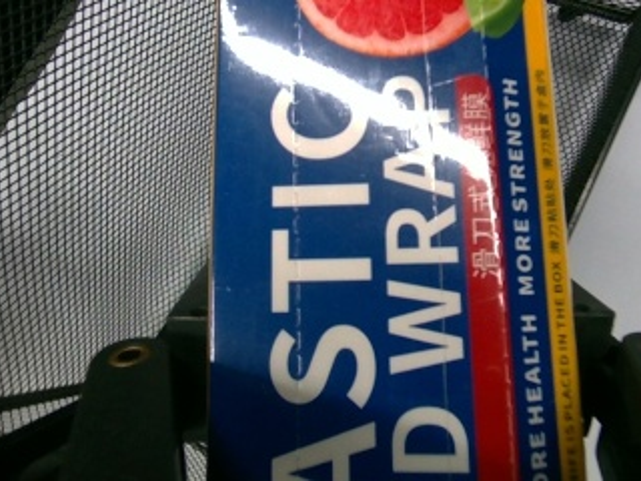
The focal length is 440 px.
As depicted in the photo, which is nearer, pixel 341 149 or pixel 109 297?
pixel 341 149

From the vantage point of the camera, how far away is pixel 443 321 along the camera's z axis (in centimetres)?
6.5

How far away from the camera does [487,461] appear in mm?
63

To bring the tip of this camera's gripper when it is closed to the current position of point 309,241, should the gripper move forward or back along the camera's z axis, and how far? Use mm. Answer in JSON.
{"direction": "back", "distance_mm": 44}

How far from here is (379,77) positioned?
71 millimetres

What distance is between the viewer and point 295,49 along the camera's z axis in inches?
2.82

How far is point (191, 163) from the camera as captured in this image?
0.277 m

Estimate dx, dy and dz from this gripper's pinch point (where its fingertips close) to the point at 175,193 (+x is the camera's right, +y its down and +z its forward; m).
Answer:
(-0.103, -0.036, 0.164)

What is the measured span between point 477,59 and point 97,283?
27.2 centimetres

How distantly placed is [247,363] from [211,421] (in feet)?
0.033

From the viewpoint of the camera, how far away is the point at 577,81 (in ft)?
0.732

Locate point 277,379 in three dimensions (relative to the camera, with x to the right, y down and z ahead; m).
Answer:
(-0.006, 0.021, 0.066)

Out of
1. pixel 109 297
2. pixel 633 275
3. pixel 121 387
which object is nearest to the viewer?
pixel 121 387

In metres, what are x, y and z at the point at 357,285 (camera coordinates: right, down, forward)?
(0.006, 0.007, 0.067)

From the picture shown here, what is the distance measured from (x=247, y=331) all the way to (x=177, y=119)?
25.1 centimetres

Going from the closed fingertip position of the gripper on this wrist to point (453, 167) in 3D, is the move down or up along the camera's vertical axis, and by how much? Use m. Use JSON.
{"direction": "up", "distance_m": 0.018}

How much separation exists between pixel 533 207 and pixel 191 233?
0.754ft

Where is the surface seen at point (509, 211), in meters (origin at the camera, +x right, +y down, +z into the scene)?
(0.030, -0.005, 0.067)

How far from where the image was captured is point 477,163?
0.068 m

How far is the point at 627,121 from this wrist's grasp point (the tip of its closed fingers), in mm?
191

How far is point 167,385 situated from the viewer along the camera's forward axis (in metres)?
0.063

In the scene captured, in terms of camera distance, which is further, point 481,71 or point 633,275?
point 633,275

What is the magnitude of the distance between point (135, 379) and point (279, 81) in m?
0.051

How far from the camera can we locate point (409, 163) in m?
0.069

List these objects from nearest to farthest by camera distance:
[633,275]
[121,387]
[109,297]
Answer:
[121,387] → [633,275] → [109,297]

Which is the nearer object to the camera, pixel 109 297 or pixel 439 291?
pixel 439 291
